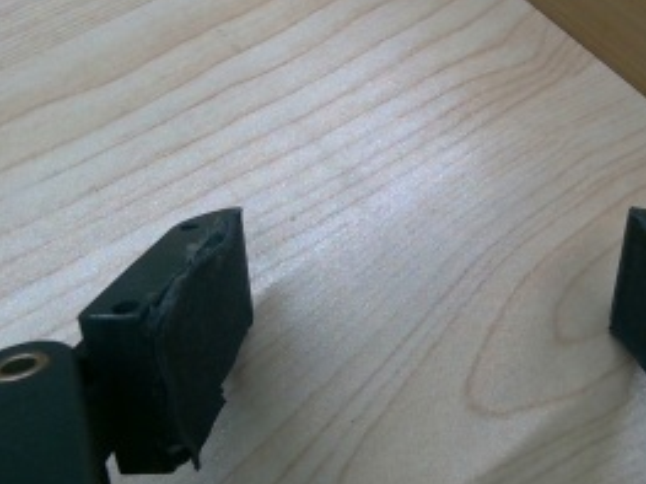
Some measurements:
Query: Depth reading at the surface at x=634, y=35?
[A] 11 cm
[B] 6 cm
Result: [A]
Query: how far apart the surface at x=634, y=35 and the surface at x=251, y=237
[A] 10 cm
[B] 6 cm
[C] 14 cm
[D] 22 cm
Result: [A]
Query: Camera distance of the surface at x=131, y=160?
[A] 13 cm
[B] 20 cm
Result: [A]
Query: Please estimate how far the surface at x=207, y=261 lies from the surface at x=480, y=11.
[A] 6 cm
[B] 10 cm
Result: [B]
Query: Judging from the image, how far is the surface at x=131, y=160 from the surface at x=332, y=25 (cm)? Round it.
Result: 6 cm.
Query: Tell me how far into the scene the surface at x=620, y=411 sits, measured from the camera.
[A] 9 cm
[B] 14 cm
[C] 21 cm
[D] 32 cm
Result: [A]
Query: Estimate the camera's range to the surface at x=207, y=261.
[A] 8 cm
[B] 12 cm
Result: [A]
